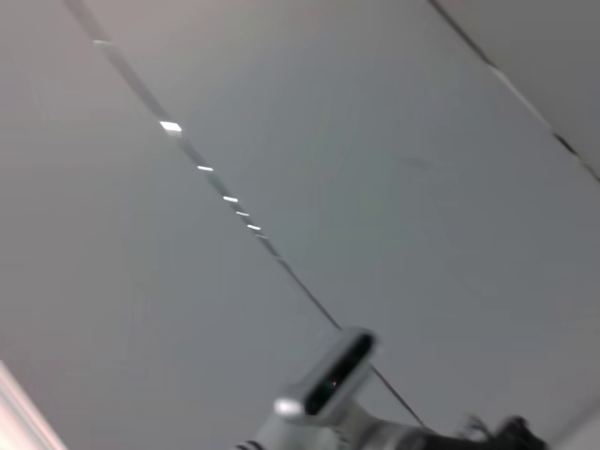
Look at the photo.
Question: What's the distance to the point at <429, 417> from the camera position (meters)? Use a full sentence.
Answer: The z-distance from the camera to the point at <429, 417> is 0.798 m.

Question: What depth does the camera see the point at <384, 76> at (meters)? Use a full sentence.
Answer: Measured from the camera, the point at <384, 76> is 0.813 m away.

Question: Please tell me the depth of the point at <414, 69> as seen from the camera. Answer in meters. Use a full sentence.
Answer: The point at <414, 69> appears at a camera distance of 0.812 m.

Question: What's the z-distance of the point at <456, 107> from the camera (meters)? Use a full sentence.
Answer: As far as I can tell, the point at <456, 107> is 0.810 m from the camera.

